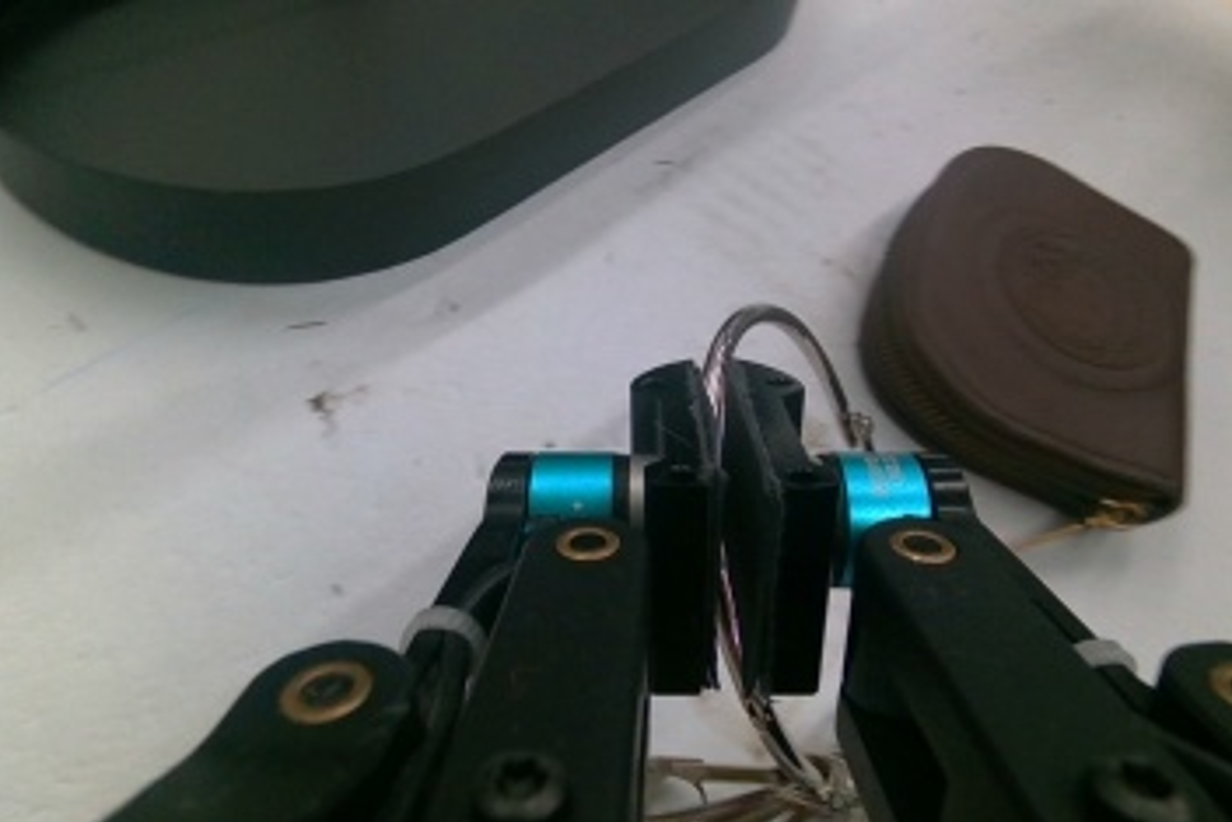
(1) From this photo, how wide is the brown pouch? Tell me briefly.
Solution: Probably around 8.2 cm.
